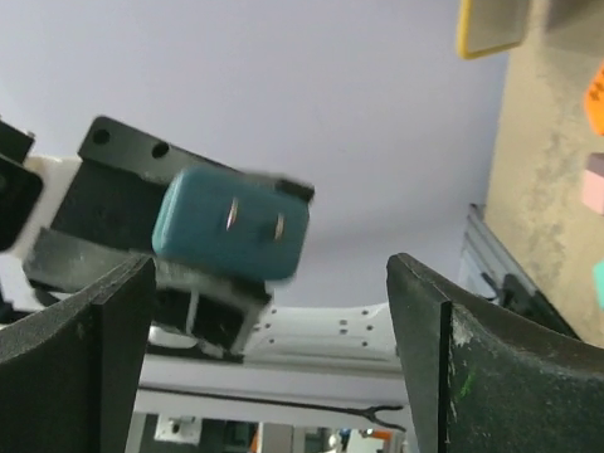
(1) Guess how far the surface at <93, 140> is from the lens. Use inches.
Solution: 8.5
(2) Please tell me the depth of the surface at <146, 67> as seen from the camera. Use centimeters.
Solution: 77.1
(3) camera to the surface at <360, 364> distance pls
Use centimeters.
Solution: 100.0
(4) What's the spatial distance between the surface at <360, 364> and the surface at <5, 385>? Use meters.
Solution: 0.981
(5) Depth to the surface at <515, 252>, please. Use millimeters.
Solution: 656
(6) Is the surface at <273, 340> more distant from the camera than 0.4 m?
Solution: yes
